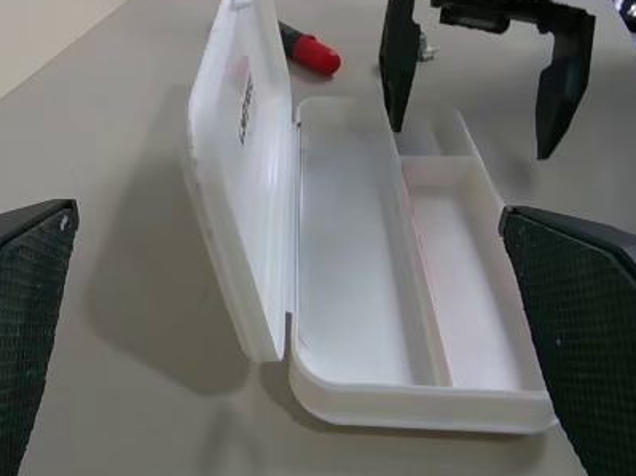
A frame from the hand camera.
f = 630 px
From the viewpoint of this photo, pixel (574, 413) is 86 millimetres away.
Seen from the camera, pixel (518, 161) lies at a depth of 335 millimetres.
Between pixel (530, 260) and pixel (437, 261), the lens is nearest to pixel (530, 260).
